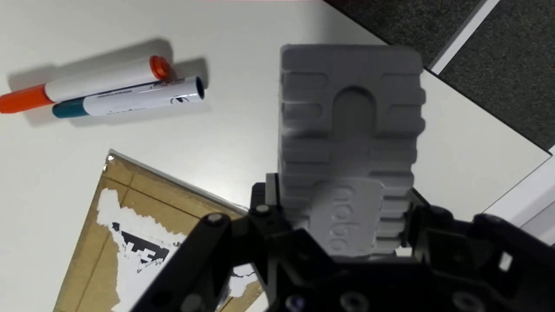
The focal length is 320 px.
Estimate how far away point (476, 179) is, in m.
0.272
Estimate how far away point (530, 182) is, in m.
0.356
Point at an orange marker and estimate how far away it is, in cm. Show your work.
Position in the image: (143, 70)
Edges: (81, 73), (86, 95)
Size in pixels = sqrt((86 - 81)^2 + (95 - 73)^2) = 23 px
Actual size ≈ 1.6 cm
Distance = focal length * actual size / size in pixels = 320 * 1.6 / 23 = 22.3 cm
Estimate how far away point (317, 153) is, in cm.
12.7
